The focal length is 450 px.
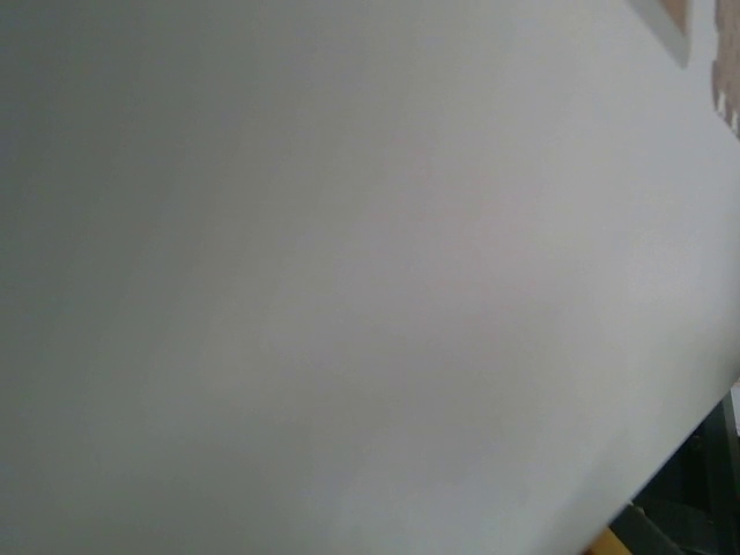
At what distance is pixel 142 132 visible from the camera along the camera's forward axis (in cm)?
3.1

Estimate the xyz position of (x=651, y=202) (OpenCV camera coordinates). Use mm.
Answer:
(42, -11, 66)

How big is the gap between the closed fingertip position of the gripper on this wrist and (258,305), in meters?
0.068

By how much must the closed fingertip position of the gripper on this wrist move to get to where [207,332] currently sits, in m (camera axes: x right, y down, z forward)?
(-0.012, -0.030, -0.061)

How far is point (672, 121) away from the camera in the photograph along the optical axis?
2.87 inches

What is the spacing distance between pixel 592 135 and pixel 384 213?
1.44 inches

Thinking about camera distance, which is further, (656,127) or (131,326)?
(656,127)

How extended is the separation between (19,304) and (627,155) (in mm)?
71

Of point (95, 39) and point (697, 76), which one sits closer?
point (95, 39)

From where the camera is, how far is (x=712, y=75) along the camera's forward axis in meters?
0.086

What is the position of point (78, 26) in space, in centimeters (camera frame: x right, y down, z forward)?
(-1.9, -1.6, 2.9)

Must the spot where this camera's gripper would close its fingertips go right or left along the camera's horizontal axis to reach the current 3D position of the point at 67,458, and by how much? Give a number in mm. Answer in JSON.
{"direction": "left", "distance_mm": 20}

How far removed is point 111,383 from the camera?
30 mm

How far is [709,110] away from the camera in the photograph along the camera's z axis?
82 mm

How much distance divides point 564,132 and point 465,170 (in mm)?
19

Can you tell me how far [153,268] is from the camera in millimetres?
31

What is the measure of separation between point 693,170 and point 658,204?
0.050 ft

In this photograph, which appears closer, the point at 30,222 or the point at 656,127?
the point at 30,222

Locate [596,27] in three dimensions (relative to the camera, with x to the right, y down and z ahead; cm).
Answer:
(3.3, -3.6, 6.4)

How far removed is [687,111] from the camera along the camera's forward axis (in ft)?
0.252

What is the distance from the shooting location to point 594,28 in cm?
6.4

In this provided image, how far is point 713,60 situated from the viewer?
0.087m

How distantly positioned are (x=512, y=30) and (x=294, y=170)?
3.5 centimetres
